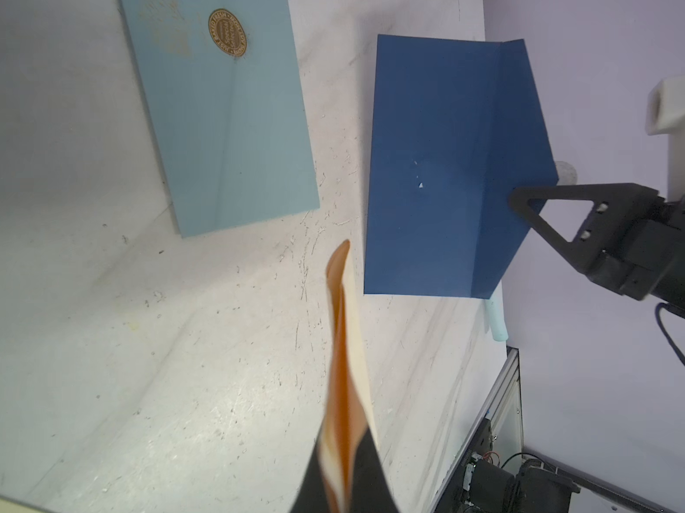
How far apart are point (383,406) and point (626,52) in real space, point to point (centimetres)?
I'd say 59.8 cm.
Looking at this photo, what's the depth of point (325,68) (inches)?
It's about 9.8 in away.
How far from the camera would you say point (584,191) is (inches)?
8.7 in.
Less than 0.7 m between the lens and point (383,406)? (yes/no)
yes
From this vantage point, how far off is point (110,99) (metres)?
The camera is 0.149 m from point (110,99).
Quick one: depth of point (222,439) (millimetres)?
Depth: 197 mm.
